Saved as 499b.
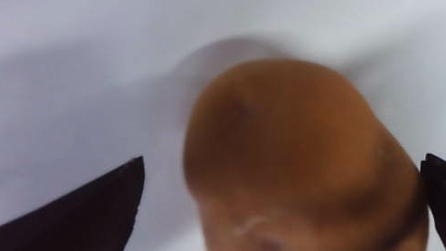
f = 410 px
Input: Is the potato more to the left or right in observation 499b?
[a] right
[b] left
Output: a
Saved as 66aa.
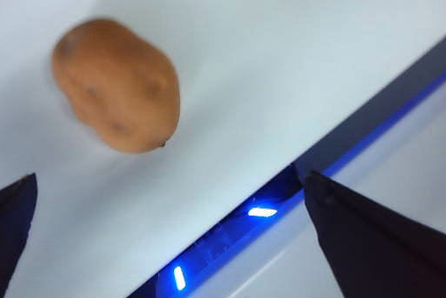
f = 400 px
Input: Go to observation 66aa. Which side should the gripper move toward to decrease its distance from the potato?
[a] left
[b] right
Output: a
